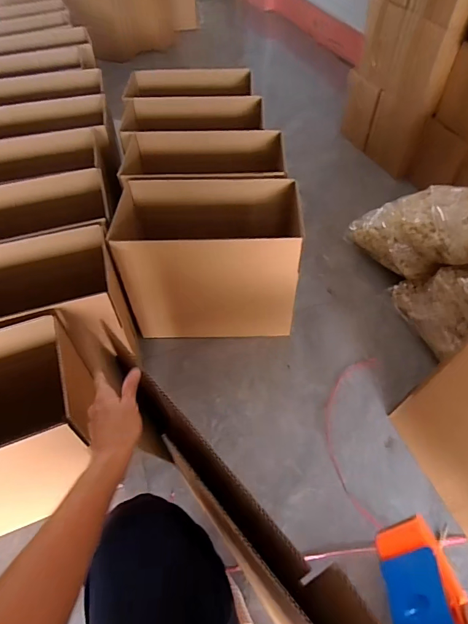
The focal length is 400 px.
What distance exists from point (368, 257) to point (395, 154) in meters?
0.540

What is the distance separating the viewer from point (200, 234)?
3.469 feet

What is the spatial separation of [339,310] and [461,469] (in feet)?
1.665

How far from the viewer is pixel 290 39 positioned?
2.427 metres

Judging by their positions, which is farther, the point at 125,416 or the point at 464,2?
the point at 464,2

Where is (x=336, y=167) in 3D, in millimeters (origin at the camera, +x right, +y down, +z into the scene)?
(435, -609, 1671)

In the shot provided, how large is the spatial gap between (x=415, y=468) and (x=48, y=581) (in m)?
0.789

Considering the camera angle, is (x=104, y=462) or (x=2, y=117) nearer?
(x=104, y=462)

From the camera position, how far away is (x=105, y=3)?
193.3cm

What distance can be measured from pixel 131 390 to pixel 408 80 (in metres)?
1.426

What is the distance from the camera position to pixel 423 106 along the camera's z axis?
1.345 metres

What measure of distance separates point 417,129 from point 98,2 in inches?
64.93

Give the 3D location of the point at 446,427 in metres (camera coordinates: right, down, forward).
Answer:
(0.442, 0.239, 0.821)

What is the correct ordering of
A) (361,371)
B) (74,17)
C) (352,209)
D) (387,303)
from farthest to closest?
(74,17), (352,209), (387,303), (361,371)

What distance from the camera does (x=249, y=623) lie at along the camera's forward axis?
67.2 cm

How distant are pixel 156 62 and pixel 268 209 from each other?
5.805ft

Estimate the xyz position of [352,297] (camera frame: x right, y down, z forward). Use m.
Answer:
(0.355, -0.043, 1.189)

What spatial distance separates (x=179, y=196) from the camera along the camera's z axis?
1.010 m

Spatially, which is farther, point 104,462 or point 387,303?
point 387,303

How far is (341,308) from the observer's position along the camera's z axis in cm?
116.5

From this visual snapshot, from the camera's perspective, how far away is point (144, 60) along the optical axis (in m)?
2.210

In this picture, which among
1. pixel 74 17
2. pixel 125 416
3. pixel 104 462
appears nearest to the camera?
pixel 104 462

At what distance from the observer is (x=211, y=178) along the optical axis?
1003 mm
